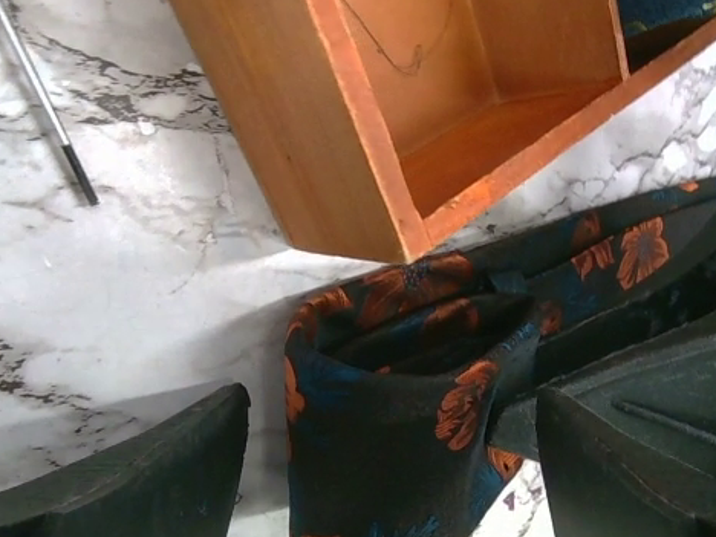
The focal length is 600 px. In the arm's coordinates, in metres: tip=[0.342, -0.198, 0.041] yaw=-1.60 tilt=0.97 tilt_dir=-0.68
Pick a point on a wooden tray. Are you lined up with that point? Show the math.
Wooden tray: pixel (397, 87)
Going straight down, the gripper lands at: (389, 401)
Offset right in the picture ≈ 0.022 m
Offset up in the picture ≈ 0.082 m
Picture right, in the arm's axes = (cos(yaw), sin(yaw)) = (cos(-1.60), sin(-1.60)) = (-0.029, -1.000)
Picture up, in the arm's axes = (-sin(yaw), cos(yaw)) = (1.000, -0.029)
Move = offset right × picture right + offset up × picture up = 0.022 × (-0.029, -1.000) + 0.082 × (1.000, -0.029) = (0.081, -0.024) m
Goal = tip + move = (0.342, -0.198) + (0.081, -0.024) = (0.423, -0.222) m
Length of the move = √(0.081² + (-0.024)²) = 0.084 m
Lined up (within 0.02 m)? 0.084 ≥ 0.02, so no
